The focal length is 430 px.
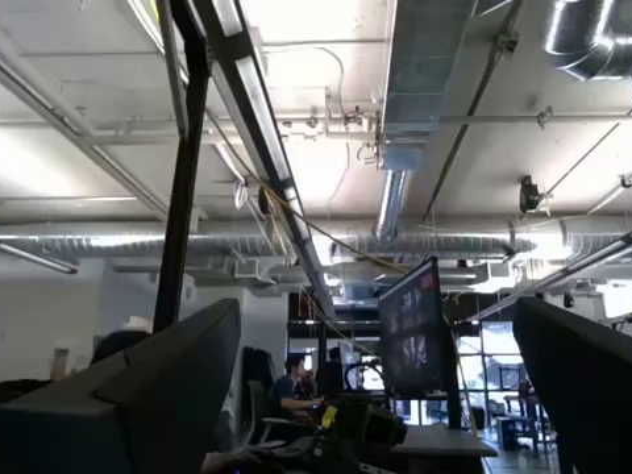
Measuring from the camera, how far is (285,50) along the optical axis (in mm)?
2262

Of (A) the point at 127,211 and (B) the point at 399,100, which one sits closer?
(B) the point at 399,100

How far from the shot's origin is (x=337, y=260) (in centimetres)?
462.7

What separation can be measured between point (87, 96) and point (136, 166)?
0.746 m

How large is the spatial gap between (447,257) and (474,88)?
2.042 meters

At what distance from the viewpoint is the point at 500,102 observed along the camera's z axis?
8.362 ft

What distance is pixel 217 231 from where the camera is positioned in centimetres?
417.8

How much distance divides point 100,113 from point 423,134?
2051 millimetres

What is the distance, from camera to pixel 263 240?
416.9 cm

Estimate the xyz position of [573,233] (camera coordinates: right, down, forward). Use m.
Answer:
(2.310, -0.029, 3.703)

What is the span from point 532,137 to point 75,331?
15.889 ft

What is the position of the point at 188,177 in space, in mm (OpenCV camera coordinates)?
(-250, -118, 865)

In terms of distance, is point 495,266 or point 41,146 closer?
point 41,146

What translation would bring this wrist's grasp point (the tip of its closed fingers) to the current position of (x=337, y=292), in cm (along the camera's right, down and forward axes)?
(24.5, 64.0, 494.7)

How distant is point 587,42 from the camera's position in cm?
159.9

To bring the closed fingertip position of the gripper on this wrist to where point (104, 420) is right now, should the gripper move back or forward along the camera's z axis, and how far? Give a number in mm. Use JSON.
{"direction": "back", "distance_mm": 50}

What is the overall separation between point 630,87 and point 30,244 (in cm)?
505.5

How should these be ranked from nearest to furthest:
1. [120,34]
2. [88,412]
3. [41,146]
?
[88,412]
[120,34]
[41,146]

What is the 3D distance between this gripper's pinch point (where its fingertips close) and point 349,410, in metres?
0.611

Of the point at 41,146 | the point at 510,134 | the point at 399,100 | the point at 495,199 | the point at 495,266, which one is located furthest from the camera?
the point at 495,266

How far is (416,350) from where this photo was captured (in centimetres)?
136.5

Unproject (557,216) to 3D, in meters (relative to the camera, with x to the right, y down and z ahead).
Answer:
(2.256, -0.190, 3.866)

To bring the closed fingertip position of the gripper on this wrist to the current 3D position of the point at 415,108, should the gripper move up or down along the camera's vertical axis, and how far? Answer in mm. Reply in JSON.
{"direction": "up", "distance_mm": 658}

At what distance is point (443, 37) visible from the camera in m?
1.690

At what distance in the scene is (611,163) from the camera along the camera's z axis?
3.049 m

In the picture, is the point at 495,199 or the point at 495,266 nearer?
the point at 495,199

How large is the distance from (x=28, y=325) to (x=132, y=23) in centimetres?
402.2
